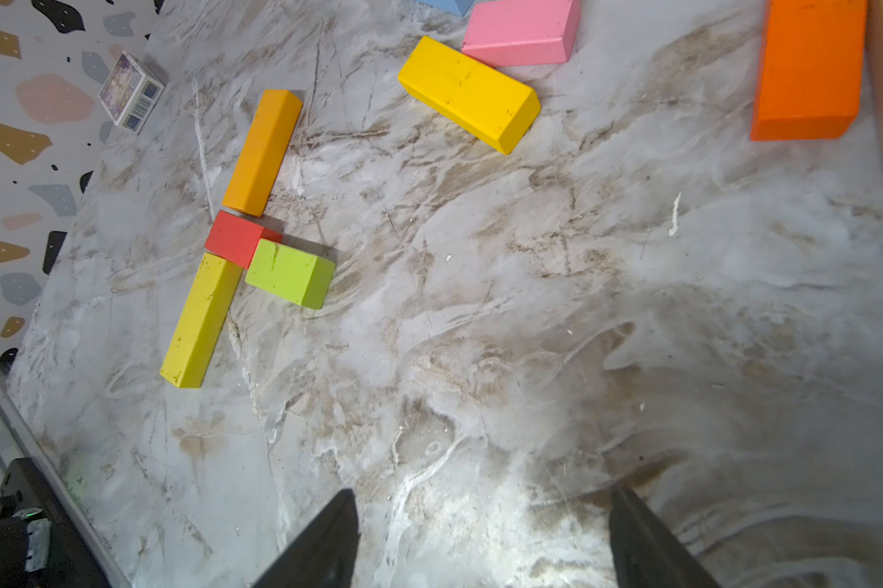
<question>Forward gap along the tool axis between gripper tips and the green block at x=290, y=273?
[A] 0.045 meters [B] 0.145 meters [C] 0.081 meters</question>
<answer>B</answer>
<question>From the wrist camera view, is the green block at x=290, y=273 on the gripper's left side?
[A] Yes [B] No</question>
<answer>A</answer>
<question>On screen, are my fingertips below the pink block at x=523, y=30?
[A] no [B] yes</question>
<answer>B</answer>
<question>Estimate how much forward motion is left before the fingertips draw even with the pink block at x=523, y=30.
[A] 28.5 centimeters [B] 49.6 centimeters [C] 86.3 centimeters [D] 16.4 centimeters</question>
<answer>D</answer>
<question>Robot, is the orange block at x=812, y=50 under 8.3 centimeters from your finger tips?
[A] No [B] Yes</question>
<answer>A</answer>
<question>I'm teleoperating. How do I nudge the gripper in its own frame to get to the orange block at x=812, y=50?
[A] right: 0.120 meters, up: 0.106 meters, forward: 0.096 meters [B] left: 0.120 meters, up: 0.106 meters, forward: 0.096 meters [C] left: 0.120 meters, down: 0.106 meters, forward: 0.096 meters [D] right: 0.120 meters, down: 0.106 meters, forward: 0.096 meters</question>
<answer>A</answer>
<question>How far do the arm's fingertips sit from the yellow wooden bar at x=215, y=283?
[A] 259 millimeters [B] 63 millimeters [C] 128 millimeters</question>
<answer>A</answer>
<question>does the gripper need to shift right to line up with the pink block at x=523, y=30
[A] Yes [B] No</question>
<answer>A</answer>
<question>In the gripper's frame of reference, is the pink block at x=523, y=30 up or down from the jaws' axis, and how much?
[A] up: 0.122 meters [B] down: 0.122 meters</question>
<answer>A</answer>
